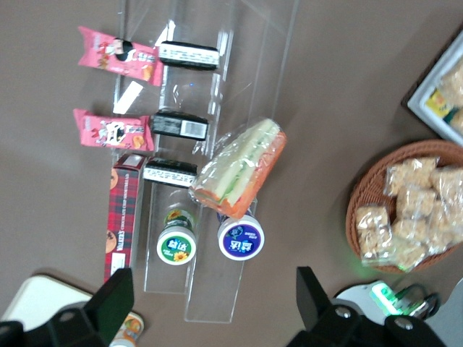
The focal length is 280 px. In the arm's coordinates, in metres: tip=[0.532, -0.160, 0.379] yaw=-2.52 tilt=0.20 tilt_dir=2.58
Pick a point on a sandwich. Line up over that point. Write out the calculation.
Sandwich: at (242, 170)
Where the gripper would land: (215, 185)
Offset right in the picture ≈ 0.030 m
Offset up in the picture ≈ 0.008 m
Picture right, in the arm's axes = (cos(yaw), sin(yaw)) = (cos(-2.52), sin(-2.52)) = (-0.813, -0.582)
Picture up, in the arm's axes = (-sin(yaw), cos(yaw)) = (0.582, -0.813)
Move = offset right * picture right + offset up * picture up = 0.030 * (-0.813, -0.582) + 0.008 * (0.582, -0.813) = (-0.020, -0.024) m
Target = tip + move = (0.532, -0.160) + (-0.020, -0.024) = (0.512, -0.184) m
Distance to move = sqrt((-0.020)^2 + (-0.024)^2) = 0.031 m
Already lined up (within 0.02 m)? 0.031 >= 0.02, so no
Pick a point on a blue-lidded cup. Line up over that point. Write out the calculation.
Blue-lidded cup: at (241, 238)
Where the gripper would land: (215, 185)
Offset right in the picture ≈ 0.027 m
Offset up in the picture ≈ -0.074 m
Picture right, in the arm's axes = (cos(yaw), sin(yaw)) = (cos(-2.52), sin(-2.52)) = (-0.813, -0.582)
Picture up, in the arm's axes = (-sin(yaw), cos(yaw)) = (0.582, -0.813)
Move = offset right * picture right + offset up * picture up = 0.027 * (-0.813, -0.582) + (-0.074) * (0.582, -0.813) = (-0.065, 0.044) m
Target = tip + move = (0.532, -0.160) + (-0.065, 0.044) = (0.467, -0.116) m
Distance to move = sqrt((-0.065)^2 + 0.044^2) = 0.078 m
Already lined up (within 0.02 m)? 0.078 >= 0.02, so no
